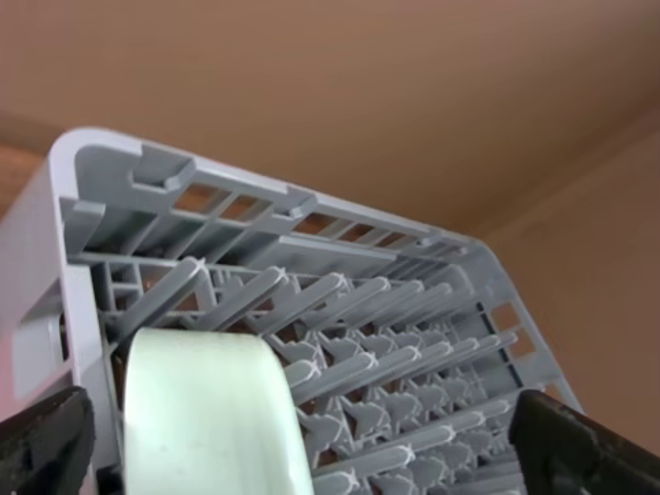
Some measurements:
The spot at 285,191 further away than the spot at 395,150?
No
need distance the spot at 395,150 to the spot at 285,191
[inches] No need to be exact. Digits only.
8
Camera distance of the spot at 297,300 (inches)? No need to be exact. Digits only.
12
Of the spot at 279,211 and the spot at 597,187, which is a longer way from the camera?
spot at 597,187
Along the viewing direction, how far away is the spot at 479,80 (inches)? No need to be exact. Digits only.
16
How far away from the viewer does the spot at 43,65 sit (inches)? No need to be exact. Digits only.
9
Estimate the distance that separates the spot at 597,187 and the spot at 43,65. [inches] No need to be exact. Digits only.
25
